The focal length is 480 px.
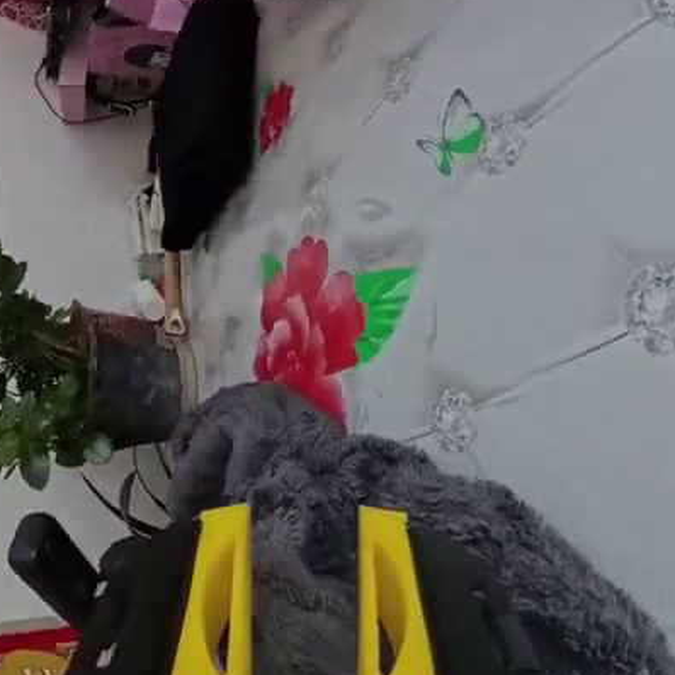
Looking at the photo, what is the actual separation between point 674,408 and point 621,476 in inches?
1.43

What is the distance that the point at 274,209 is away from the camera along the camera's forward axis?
1.760ft

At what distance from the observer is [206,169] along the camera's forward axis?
0.628 m

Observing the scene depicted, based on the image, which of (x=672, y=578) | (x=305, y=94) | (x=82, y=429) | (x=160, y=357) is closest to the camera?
(x=672, y=578)

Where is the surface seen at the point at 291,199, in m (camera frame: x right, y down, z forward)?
(-0.043, -0.142, 0.501)

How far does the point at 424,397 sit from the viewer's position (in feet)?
0.992

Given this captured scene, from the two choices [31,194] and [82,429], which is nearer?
[82,429]

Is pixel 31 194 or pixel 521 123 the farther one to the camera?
pixel 31 194

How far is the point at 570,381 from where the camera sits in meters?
0.212

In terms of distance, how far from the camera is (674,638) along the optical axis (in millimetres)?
138

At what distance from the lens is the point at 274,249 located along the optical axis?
53.3 centimetres

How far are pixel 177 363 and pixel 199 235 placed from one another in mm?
225

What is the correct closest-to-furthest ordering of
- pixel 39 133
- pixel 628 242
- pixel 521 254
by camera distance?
pixel 628 242 → pixel 521 254 → pixel 39 133

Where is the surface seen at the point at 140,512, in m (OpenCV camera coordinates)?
(-0.533, 0.447, 1.156)

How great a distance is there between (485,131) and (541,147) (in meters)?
0.048

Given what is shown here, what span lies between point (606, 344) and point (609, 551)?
8.7cm

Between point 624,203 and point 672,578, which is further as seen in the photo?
point 624,203

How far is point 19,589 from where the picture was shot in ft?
3.667

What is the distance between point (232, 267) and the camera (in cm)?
65.6

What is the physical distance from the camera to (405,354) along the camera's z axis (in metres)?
0.324

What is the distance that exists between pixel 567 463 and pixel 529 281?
0.294 feet

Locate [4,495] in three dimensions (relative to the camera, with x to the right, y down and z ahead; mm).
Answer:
(-948, 381, 1101)

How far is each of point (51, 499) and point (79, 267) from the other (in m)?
0.631
